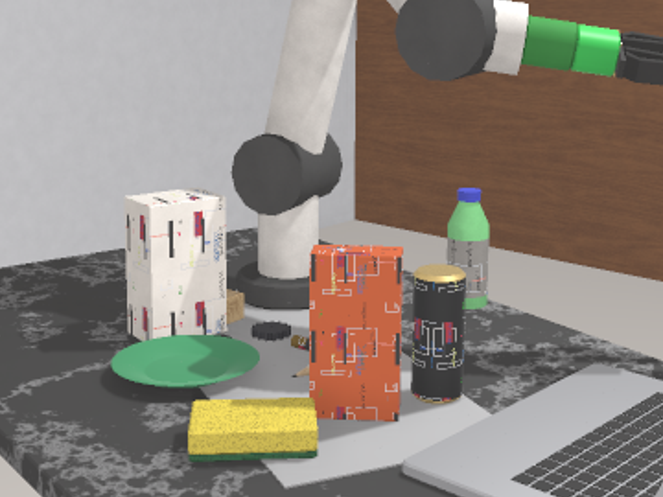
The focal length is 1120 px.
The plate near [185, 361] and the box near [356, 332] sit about 25.3 cm from each other.
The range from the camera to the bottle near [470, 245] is 142.4 cm.
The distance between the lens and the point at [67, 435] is 107.4 cm.
